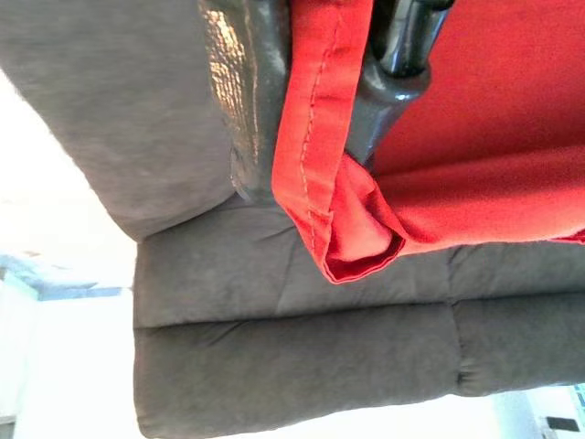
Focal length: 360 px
The spot at pixel (56,47) is less than 200 millimeters from camera, true? True or false?
false
The spot at pixel (399,360) or the spot at pixel (110,178), which one's closer? Reply in plain English.
The spot at pixel (110,178).
Tell me the distance from the camera to the spot at pixel (548,60). Reply in plain English.
Maybe 107 millimeters.
Tell me the distance from the viewpoint to the spot at pixel (233,412). Reply in plain English.
That's 678 millimeters.
depth from camera for the spot at pixel (221,368)
Reply in plain English.
The spot at pixel (221,368) sits about 683 millimeters away.
Less than 30 millimeters from the camera: is that where the spot at pixel (412,218) is? True or false?
false
Compute the norm of the vector from the spot at pixel (399,360) to the spot at pixel (221,368). Reply in plain English.
They're about 369 millimeters apart.
